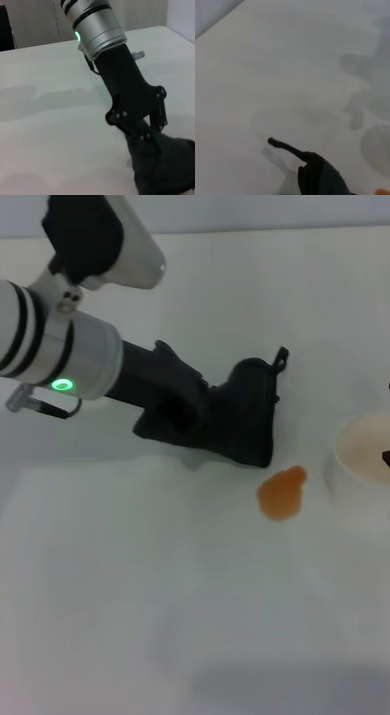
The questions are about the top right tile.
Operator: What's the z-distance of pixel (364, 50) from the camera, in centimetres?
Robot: I'd say 41.7 centimetres.
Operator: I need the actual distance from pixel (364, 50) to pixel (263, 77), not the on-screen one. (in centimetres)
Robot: Best guess: 17.8 centimetres.
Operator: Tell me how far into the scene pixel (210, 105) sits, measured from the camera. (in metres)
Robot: 0.304 metres from the camera.
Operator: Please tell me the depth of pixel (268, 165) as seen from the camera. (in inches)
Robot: Pixel (268, 165) sits about 10.0 inches away.
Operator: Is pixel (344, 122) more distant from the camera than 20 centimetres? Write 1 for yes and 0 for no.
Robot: 1
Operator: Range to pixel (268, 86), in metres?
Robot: The camera is 0.337 metres from pixel (268, 86).
